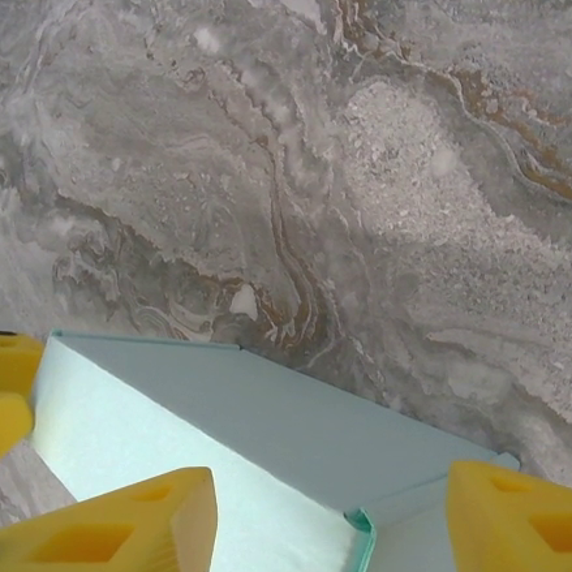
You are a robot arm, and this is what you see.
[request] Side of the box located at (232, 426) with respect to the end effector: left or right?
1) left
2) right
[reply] 1) left
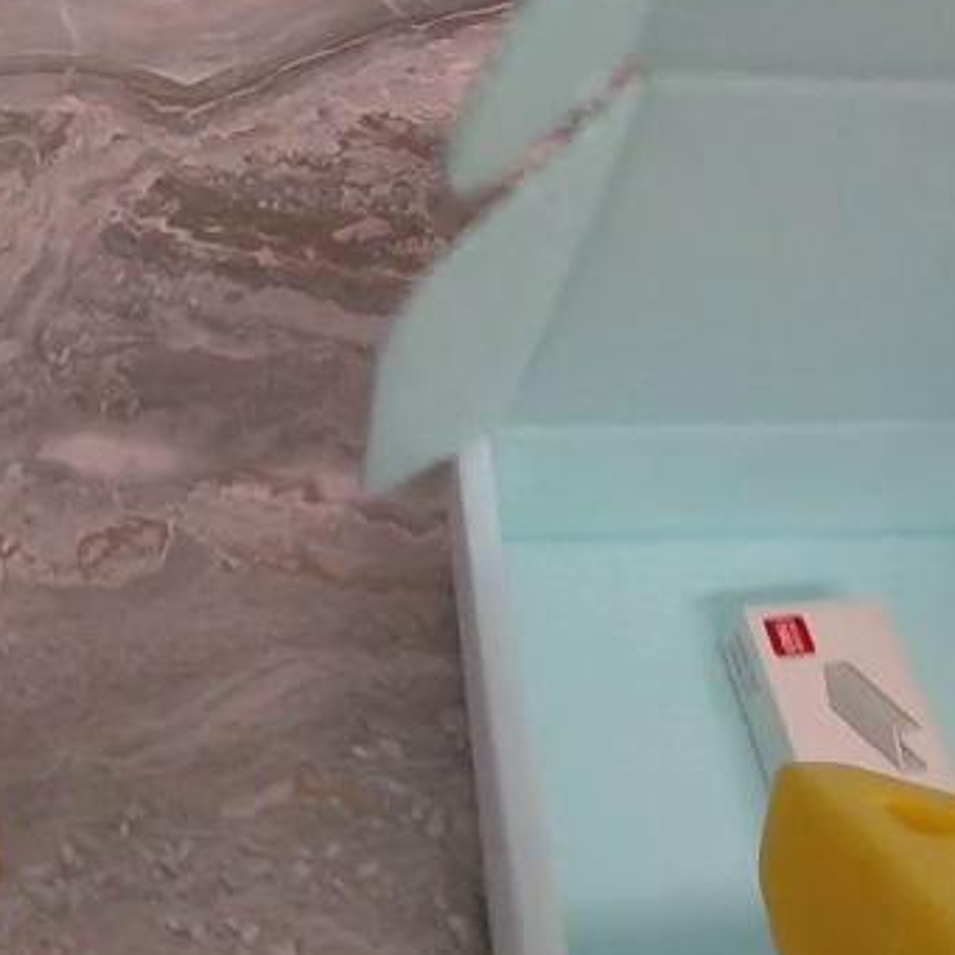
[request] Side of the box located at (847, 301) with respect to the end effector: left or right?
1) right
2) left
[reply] 1) right
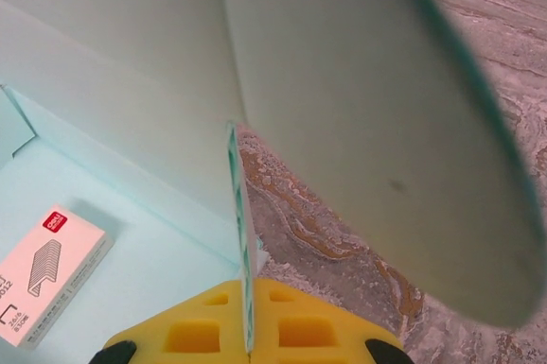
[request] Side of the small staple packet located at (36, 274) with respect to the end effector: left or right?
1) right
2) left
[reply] 2) left
